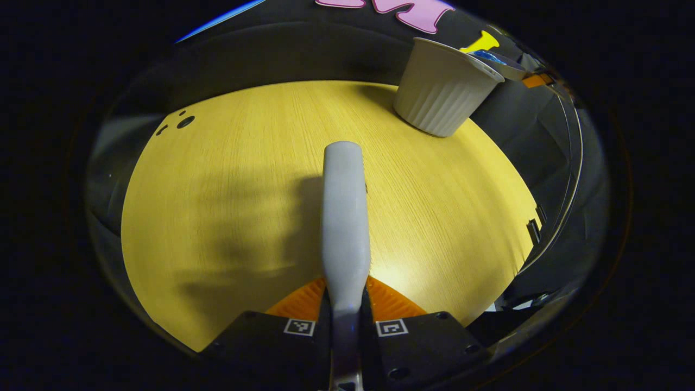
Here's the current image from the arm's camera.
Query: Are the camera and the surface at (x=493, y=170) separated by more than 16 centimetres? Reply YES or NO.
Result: YES
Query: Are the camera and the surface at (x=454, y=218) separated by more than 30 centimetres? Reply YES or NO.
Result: NO
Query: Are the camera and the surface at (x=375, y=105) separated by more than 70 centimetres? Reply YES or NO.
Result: NO
